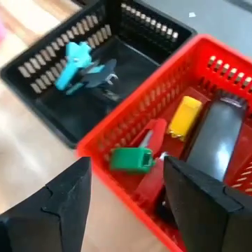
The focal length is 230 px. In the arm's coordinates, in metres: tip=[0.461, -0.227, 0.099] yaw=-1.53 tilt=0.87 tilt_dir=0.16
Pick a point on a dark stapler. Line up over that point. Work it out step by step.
Dark stapler: at (219, 140)
Spot straight below the gripper: (137, 197)
Error right in the image ≈ 0.061 m
Error up in the image ≈ 0.033 m
Image right, in the arm's axes = (cos(yaw), sin(yaw)) = (cos(-1.53), sin(-1.53)) = (0.041, -0.999)
Image up, in the arm's axes = (-sin(yaw), cos(yaw)) = (0.999, 0.041)
Move = error right × image right + error up × image up = 0.061 × (0.041, -0.999) + 0.033 × (0.999, 0.041) = (0.035, -0.060) m
Goal = tip + move = (0.461, -0.227) + (0.035, -0.060) = (0.496, -0.287) m
Length of the move = √(0.035² + (-0.060)²) = 0.069 m
Lined up already (within 0.02 m)? 0.069 ≥ 0.02, so no
